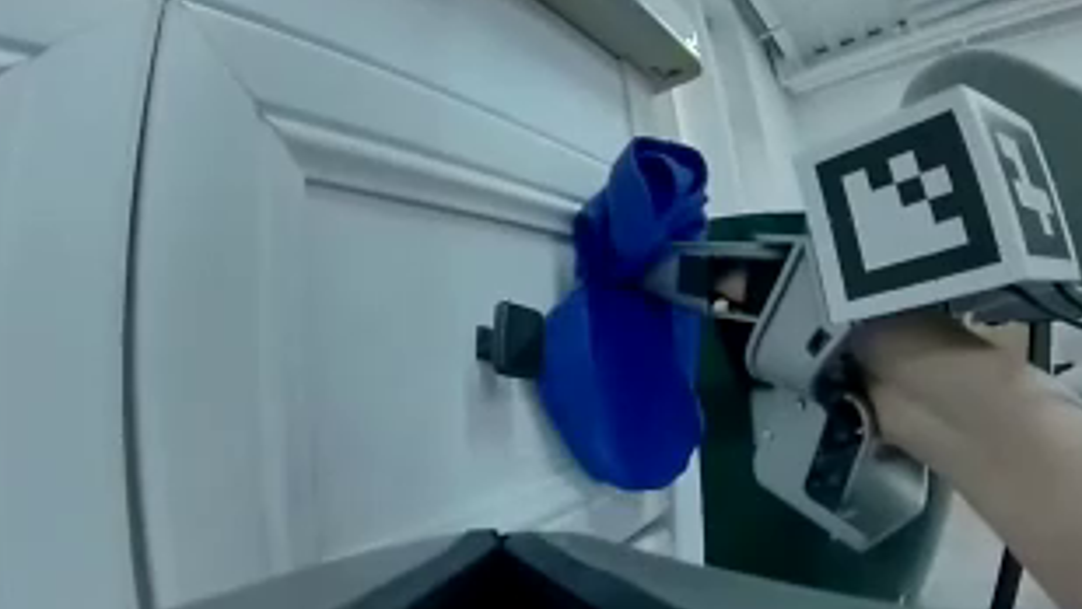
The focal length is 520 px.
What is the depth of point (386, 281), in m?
0.191
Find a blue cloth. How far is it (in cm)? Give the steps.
Position in the image: (618, 379)
Opposite edges: (620, 488), (625, 152)
Size in pixels = √((625 − 620)² + (488 − 152)²) = 336 px
True size ≈ 16.6 cm
Depth = focal length × true size ÷ size in pixels = 520 × 16.6 ÷ 336 = 25.7 cm
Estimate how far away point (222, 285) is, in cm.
14.0
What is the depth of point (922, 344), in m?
0.164
